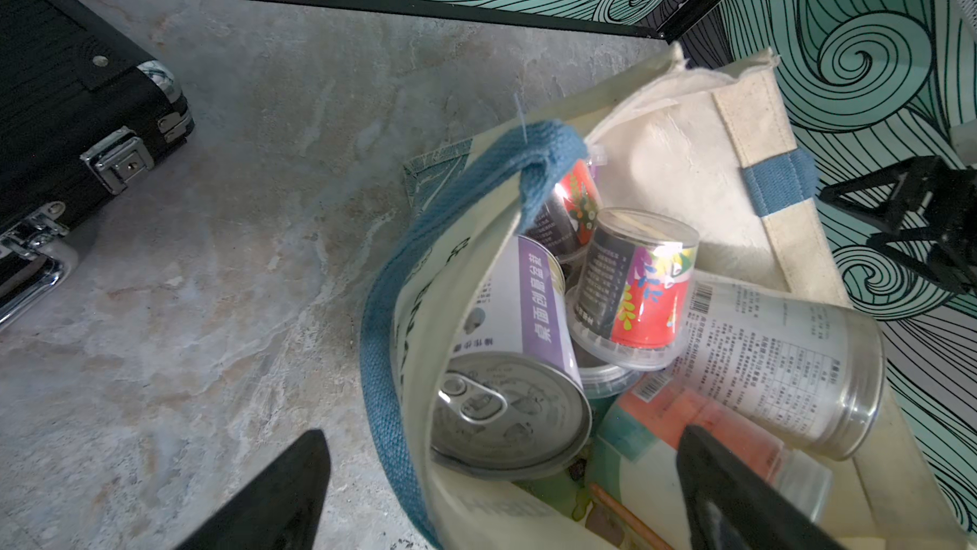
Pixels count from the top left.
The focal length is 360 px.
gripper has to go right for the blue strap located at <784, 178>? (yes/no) Yes
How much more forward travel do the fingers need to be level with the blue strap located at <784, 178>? 18.0 cm
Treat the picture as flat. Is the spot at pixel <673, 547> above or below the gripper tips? Below
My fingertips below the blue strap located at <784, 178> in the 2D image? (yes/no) Yes
